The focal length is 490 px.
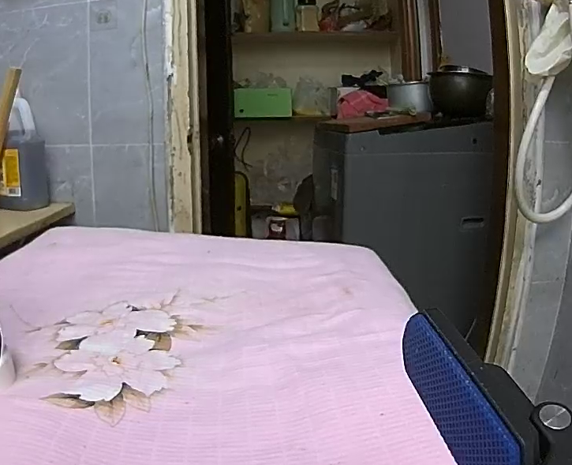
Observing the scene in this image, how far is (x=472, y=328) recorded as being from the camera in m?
1.281

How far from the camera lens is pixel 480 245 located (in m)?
1.353

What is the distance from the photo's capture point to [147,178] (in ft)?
3.014

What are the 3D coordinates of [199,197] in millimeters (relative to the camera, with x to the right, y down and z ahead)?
(-176, -70, 976)

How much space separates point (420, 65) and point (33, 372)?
2.028 m

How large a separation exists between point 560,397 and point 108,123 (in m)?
1.129

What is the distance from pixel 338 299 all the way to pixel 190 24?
662 millimetres

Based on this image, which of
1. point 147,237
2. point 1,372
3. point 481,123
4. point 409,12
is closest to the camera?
point 1,372

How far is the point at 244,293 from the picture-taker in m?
0.491

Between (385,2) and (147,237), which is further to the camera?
(385,2)

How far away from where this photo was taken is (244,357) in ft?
1.197

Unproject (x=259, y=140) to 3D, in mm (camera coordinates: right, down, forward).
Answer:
(-116, -420, 2188)

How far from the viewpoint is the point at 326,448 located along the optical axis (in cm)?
25.8

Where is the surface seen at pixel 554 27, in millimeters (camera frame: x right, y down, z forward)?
(516, -349, 741)

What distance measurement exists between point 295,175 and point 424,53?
2.642 feet

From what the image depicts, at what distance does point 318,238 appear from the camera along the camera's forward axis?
1697 mm

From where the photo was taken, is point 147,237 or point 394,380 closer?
point 394,380

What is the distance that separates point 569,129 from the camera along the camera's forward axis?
2.870 feet

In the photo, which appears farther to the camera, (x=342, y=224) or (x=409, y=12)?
(x=409, y=12)

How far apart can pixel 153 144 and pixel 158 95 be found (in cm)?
9.8

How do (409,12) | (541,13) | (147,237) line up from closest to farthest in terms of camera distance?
(147,237), (541,13), (409,12)

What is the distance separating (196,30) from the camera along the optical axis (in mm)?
902

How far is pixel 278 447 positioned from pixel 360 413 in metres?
0.058
